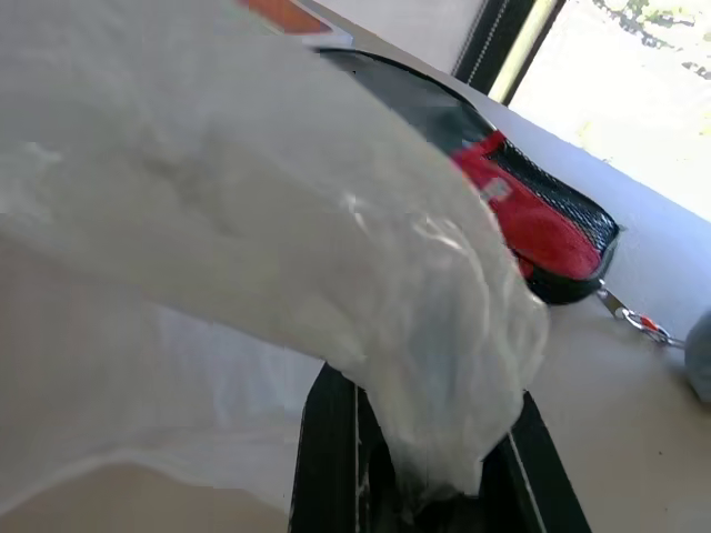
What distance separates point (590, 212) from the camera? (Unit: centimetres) Somewhere near 30.0 cm.
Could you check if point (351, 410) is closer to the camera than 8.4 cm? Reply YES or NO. YES.
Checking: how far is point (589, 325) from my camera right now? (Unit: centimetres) About 24.8 cm from the camera.
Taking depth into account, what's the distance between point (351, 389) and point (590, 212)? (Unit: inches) roughly 11.5 in
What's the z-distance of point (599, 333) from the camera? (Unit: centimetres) Around 24.6 cm.
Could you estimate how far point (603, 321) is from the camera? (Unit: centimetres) Looks like 25.3 cm.
